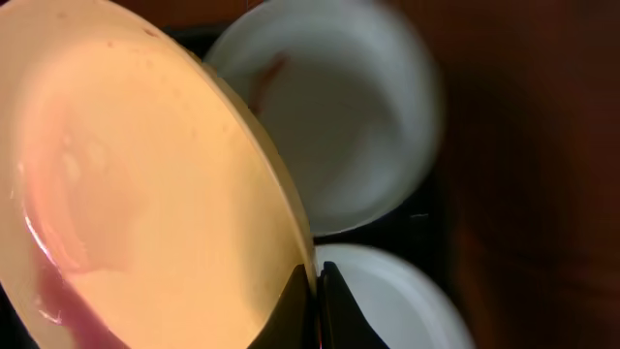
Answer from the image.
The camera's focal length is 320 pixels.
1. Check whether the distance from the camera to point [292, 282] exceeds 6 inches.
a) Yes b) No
b
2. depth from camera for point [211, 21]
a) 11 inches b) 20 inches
a
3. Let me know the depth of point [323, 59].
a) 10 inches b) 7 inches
a
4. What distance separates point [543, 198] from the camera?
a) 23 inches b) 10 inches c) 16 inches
b
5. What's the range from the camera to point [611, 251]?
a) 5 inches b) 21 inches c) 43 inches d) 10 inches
d
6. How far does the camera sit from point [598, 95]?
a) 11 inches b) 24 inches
a
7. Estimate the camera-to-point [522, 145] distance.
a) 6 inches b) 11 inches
b
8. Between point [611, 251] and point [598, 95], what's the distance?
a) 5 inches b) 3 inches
a
